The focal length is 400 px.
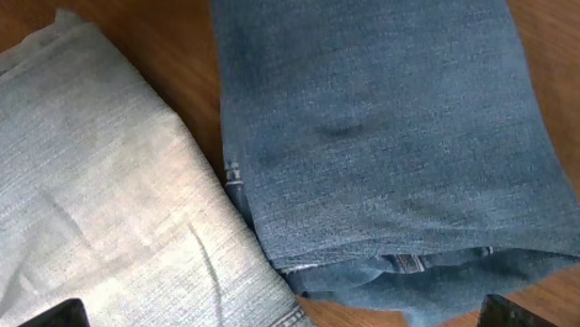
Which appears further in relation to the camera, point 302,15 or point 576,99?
point 576,99

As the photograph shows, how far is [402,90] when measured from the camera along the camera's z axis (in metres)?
0.225

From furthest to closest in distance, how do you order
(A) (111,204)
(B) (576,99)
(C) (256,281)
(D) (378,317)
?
(B) (576,99) > (D) (378,317) > (A) (111,204) > (C) (256,281)

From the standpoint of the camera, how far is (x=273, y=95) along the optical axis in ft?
0.741

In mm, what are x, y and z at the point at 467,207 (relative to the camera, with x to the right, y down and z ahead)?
(93, 23, 209)

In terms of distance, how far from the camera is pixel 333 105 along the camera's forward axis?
22.3 centimetres

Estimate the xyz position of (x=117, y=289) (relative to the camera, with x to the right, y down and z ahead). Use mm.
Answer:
(-96, 70, 218)

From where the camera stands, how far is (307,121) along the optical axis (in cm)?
22.1

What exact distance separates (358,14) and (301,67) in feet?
0.153

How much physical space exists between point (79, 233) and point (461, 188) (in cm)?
21.4

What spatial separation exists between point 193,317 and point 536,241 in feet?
0.625

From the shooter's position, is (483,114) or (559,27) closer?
(483,114)

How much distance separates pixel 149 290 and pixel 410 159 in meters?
0.159

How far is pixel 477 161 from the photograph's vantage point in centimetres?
21.5

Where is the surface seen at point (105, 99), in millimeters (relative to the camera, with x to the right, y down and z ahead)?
(-112, -39, 242)

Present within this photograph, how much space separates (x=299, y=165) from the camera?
0.215 metres

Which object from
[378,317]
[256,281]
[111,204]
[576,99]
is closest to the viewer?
[256,281]

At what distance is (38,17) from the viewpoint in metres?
0.307

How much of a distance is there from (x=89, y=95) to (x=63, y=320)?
7.40 inches

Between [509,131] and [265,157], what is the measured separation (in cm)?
13.6

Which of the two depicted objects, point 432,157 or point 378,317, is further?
point 378,317

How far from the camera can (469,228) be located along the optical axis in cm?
20.8

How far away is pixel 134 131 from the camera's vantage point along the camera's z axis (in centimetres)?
24.2
